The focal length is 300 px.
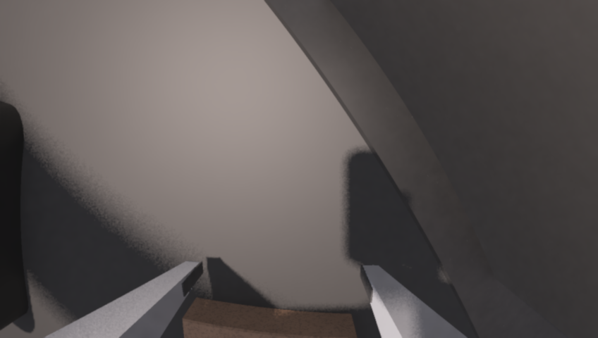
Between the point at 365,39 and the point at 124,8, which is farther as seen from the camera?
the point at 365,39

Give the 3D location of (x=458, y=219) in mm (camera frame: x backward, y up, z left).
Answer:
(-1075, -201, -632)

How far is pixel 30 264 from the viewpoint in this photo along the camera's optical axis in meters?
0.14

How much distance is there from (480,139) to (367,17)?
493 mm

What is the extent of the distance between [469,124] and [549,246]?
0.39 meters

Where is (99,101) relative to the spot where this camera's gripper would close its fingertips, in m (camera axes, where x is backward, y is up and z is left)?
(-0.010, 0.074, 0.091)

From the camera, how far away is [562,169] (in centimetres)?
41.2

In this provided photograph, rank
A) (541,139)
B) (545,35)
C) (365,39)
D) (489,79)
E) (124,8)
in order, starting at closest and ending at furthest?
(124,8) < (545,35) < (541,139) < (489,79) < (365,39)

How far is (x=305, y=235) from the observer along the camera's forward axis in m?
0.13

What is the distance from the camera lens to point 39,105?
0.410ft

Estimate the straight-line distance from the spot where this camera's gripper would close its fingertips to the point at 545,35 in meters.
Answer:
0.47

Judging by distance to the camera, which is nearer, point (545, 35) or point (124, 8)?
point (124, 8)

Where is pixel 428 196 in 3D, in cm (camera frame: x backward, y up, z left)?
(-106.9, -10.6, -49.0)

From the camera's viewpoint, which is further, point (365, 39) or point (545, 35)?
point (365, 39)

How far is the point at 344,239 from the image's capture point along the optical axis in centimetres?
12.8

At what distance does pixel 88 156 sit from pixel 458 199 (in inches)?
47.21

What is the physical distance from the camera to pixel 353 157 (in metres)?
0.12

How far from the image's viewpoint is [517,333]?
1.13m

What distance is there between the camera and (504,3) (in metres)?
0.34

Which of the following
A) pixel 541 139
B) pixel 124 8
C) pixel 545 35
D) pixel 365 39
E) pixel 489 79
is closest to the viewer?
pixel 124 8

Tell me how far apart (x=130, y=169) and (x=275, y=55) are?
8.4cm

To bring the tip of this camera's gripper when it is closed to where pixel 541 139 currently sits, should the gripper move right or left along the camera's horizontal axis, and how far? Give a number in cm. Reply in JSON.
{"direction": "right", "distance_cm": 46.2}

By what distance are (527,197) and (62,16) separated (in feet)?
2.77

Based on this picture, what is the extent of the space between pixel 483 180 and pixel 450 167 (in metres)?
0.20

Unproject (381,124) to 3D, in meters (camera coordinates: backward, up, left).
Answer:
(-1.047, 0.158, -0.297)

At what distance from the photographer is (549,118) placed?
1.271 ft
